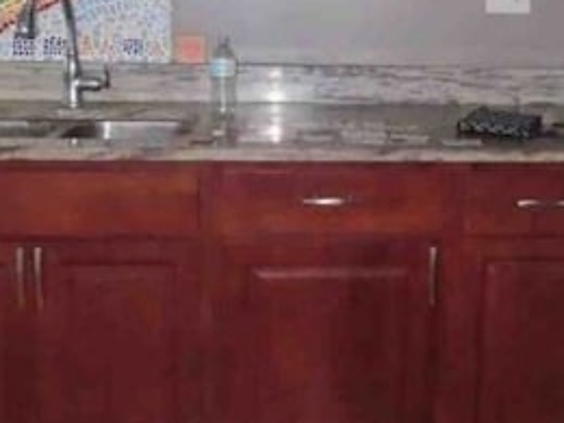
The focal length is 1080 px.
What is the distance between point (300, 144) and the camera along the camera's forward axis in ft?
7.93

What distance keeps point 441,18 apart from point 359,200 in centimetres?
80

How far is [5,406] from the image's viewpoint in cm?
254

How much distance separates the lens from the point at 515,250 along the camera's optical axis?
2.44m

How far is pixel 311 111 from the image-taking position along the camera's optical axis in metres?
2.85

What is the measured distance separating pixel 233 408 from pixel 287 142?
2.06 ft

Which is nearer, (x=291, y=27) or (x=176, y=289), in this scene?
(x=176, y=289)

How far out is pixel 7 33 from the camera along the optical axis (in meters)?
2.97

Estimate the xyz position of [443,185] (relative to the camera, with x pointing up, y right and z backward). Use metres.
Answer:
(0.06, 0.36, -2.40)

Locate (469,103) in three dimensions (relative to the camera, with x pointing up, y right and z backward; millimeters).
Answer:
(301, 521, -2972)

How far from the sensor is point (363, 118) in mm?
2743

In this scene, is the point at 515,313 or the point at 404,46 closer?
the point at 515,313

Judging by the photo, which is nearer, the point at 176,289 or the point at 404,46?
the point at 176,289

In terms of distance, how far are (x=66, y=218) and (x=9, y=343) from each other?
12.4 inches

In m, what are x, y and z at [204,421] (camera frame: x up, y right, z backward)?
(-0.48, -0.17, -2.56)

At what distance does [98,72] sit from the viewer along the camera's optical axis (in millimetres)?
2943

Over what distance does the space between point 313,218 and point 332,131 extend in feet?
0.80

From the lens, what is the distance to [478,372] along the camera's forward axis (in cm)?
252

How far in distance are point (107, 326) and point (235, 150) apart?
49 centimetres

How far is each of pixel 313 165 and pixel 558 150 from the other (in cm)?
55

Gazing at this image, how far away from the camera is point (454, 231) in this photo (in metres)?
2.42
